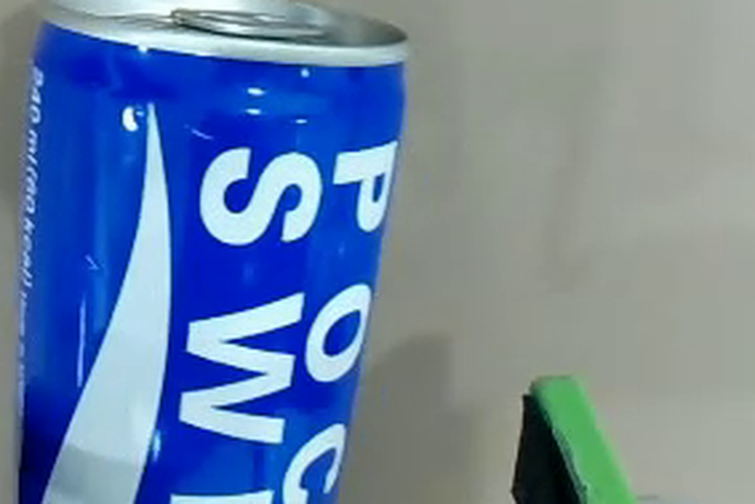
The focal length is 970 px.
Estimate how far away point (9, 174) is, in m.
0.161
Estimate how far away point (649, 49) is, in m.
0.156
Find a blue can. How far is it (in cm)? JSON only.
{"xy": [214, 132], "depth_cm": 10.9}
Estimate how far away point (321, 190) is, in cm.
11.5
